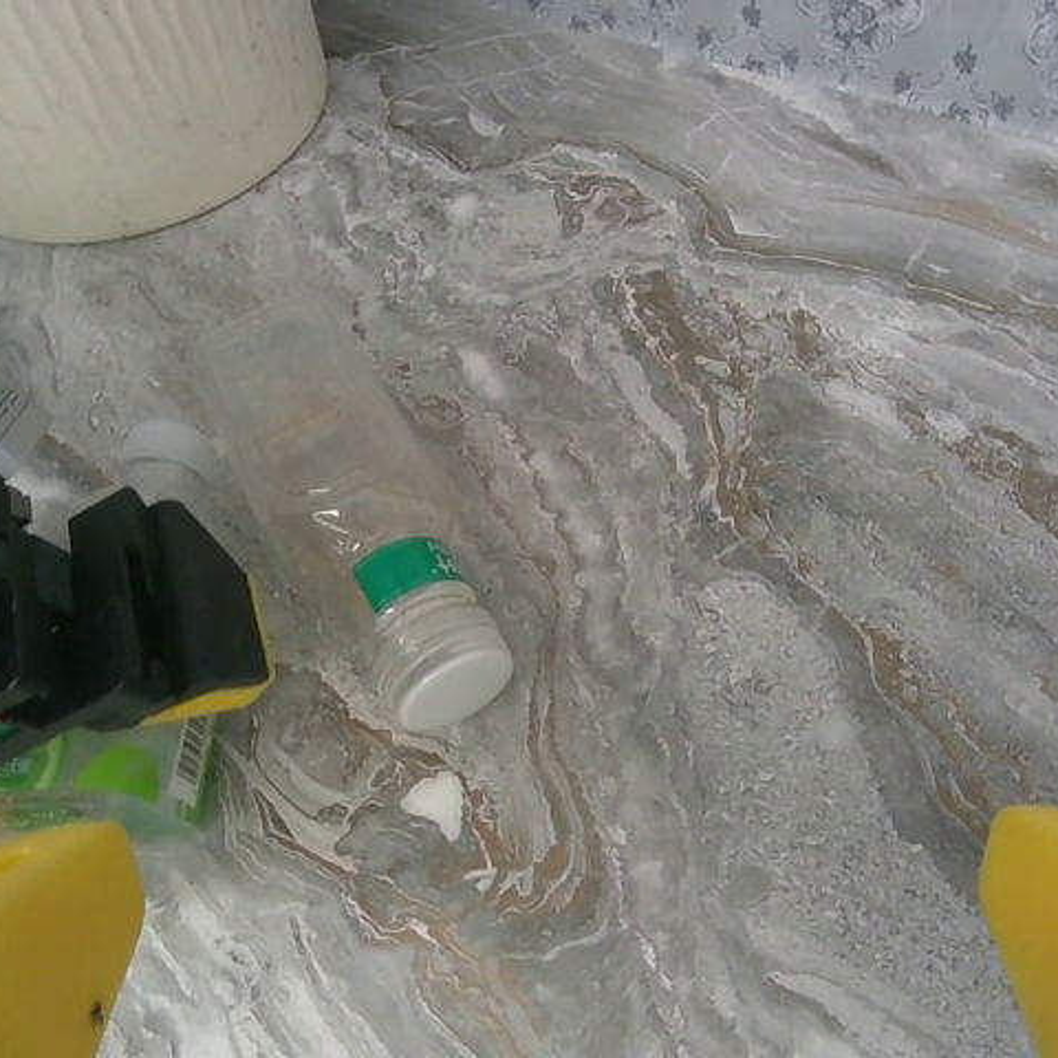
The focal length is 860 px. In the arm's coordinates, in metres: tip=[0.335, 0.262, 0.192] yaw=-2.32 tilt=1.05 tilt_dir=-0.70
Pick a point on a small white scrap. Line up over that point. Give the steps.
Small white scrap: at (439, 799)
Spot straight below the gripper: (615, 1016)
Gap right in the picture ≈ -0.052 m
Gap up in the picture ≈ 0.061 m
Picture right, in the arm's axes = (cos(yaw), sin(yaw)) = (cos(-2.32), sin(-2.32)) = (-0.681, -0.732)
Picture up, in the arm's axes = (-sin(yaw), cos(yaw)) = (0.732, -0.681)
Move = gap right × picture right + gap up × picture up = -0.052 × (-0.681, -0.732) + 0.061 × (0.732, -0.681) = (0.080, -0.003) m
Target = tip + move = (0.335, 0.262) + (0.080, -0.003) = (0.415, 0.259) m
Length of the move = √(0.080² + (-0.003)²) = 0.080 m
Lined up before the move (within 0.02 m)? 0.080 ≥ 0.02, so no
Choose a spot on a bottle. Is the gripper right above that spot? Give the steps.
Bottle: at (340, 486)
Spot straight below the gripper: (615, 1016)
Gap right in the picture ≈ -0.098 m
Gap up in the picture ≈ 0.185 m
Picture right, in the arm's axes = (cos(yaw), sin(yaw)) = (cos(-2.32), sin(-2.32)) = (-0.681, -0.732)
Picture up, in the arm's axes = (-sin(yaw), cos(yaw)) = (0.732, -0.681)
Move = gap right × picture right + gap up × picture up = -0.098 × (-0.681, -0.732) + 0.185 × (0.732, -0.681) = (0.202, -0.054) m
Target = tip + move = (0.335, 0.262) + (0.202, -0.054) = (0.537, 0.208) m
Length of the move = √(0.202² + (-0.054)²) = 0.209 m
Lined up (within 0.02 m)? 0.209 ≥ 0.02, so no
